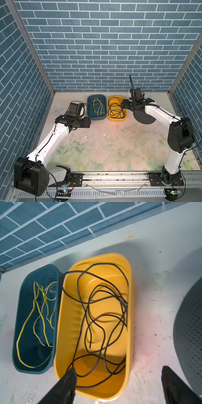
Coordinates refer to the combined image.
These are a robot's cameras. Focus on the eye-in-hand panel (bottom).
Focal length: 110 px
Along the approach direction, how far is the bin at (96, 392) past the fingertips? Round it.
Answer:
Around 5 centimeters forward.
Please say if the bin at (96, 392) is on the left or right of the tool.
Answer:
Left, as far as I can tell.
